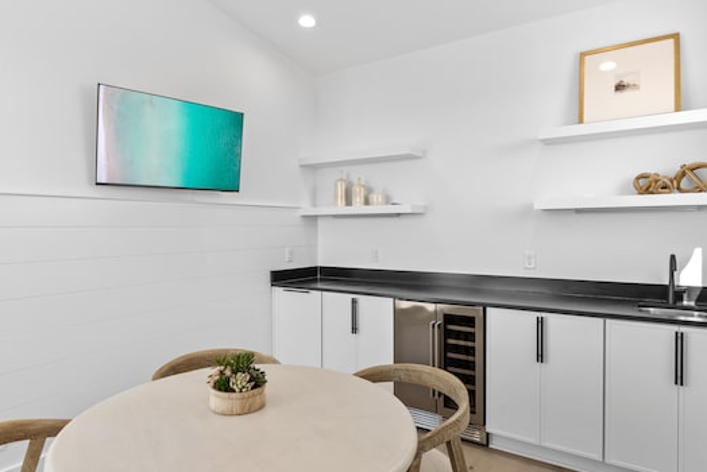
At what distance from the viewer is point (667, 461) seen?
2428 millimetres

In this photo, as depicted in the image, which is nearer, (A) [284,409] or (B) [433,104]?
(A) [284,409]

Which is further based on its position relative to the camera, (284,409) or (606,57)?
(606,57)

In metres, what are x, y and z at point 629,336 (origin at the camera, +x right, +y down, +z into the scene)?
(1.38, 0.50, 2.48)

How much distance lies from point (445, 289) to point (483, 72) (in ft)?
5.16

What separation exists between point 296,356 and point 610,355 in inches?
82.1

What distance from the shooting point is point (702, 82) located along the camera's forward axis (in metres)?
2.79

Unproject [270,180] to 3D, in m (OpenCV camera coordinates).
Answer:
(-0.66, -0.44, 3.74)

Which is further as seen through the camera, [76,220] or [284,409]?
[76,220]

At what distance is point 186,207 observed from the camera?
10.0 feet

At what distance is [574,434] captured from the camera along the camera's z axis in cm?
265

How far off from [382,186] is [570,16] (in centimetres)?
169

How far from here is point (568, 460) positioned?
2.75 metres

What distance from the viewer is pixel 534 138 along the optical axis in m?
3.25

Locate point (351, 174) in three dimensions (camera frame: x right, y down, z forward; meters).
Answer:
(-0.02, -0.52, 4.04)

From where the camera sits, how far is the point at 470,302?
9.54ft

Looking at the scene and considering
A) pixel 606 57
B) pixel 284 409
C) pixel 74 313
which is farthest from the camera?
pixel 606 57

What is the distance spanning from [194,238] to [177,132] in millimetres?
689

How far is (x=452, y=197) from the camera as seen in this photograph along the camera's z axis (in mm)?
3589

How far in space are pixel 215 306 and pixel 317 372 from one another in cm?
159

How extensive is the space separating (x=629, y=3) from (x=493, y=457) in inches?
111

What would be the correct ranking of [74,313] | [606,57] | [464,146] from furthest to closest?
[464,146] > [606,57] > [74,313]

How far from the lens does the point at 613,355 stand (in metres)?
2.52
